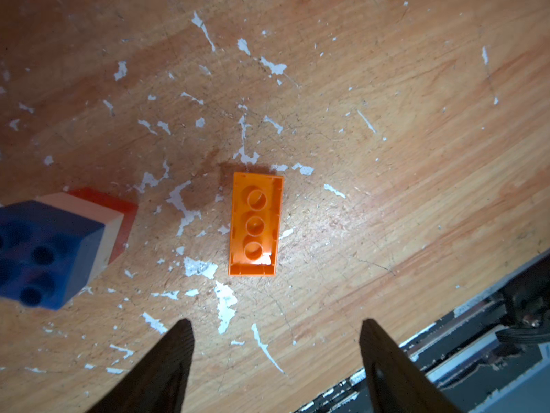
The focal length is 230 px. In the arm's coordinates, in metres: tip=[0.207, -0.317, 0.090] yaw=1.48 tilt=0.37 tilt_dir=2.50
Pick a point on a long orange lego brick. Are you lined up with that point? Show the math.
Long orange lego brick: at (253, 222)
Where the gripper would land: (256, 264)
Gap right in the picture ≈ -0.001 m
Gap up in the picture ≈ 0.027 m
Picture right, in the arm's axes = (cos(yaw), sin(yaw)) = (cos(1.48), sin(1.48)) = (0.091, 0.996)
Picture up, in the arm's axes = (-sin(yaw), cos(yaw)) = (-0.996, 0.091)
Move = gap right × picture right + gap up × picture up = -0.001 × (0.091, 0.996) + 0.027 × (-0.996, 0.091) = (-0.027, 0.001) m
New position = tip + move = (0.207, -0.317) + (-0.027, 0.001) = (0.180, -0.316) m
Distance to move = √((-0.027)² + 0.001²) = 0.027 m
Lined up (within 0.02 m)? 0.027 ≥ 0.02, so no
